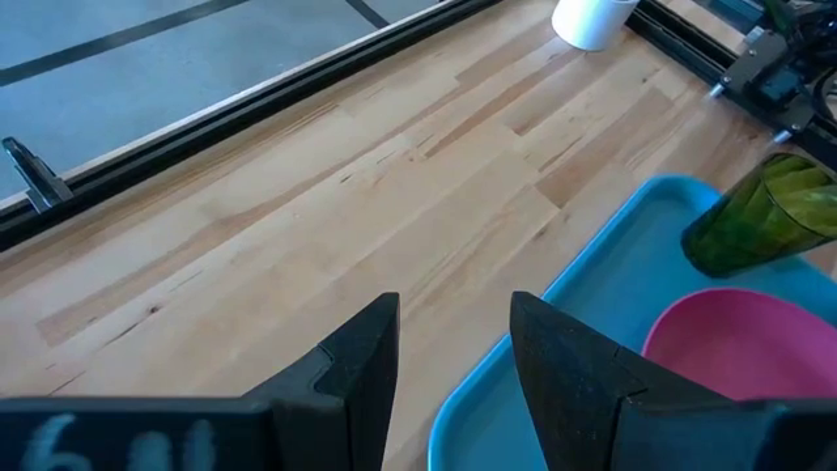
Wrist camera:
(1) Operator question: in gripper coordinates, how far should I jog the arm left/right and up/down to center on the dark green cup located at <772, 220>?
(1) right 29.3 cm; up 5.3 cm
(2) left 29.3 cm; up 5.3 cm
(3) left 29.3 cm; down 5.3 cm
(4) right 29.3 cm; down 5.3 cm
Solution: 4
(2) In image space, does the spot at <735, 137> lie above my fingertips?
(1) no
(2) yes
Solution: 2
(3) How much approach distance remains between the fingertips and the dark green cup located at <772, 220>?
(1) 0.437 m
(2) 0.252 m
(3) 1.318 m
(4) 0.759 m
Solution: 2
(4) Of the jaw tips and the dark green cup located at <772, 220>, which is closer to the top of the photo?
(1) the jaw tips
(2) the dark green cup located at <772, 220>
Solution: 2
